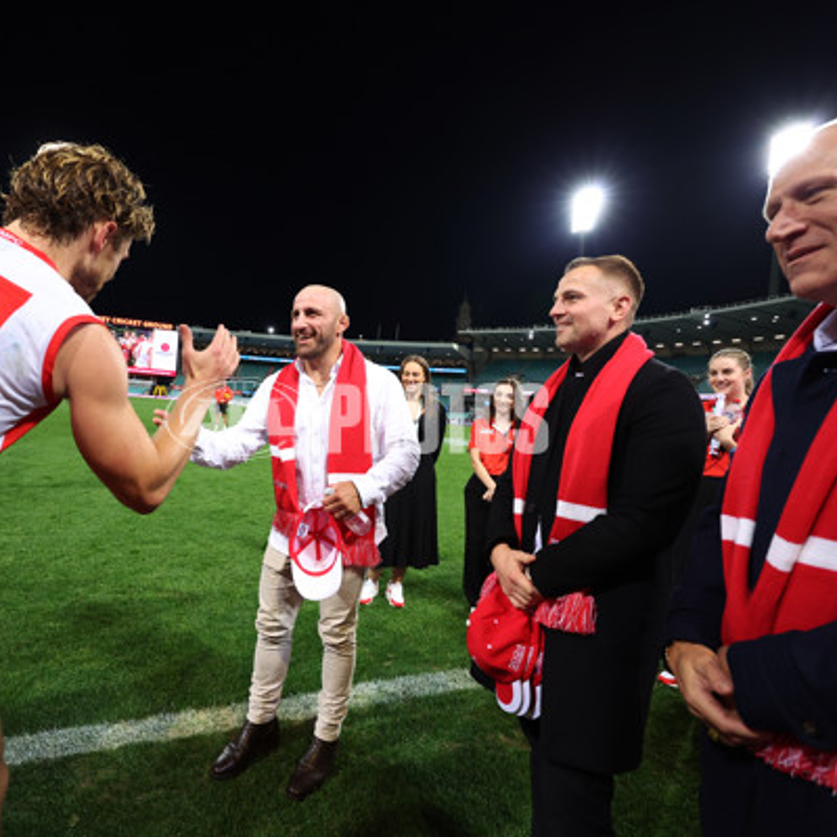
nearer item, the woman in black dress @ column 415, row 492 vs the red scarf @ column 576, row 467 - The red scarf.
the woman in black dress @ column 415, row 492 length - 1.5 m.
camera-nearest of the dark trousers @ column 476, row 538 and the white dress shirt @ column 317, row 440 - The white dress shirt.
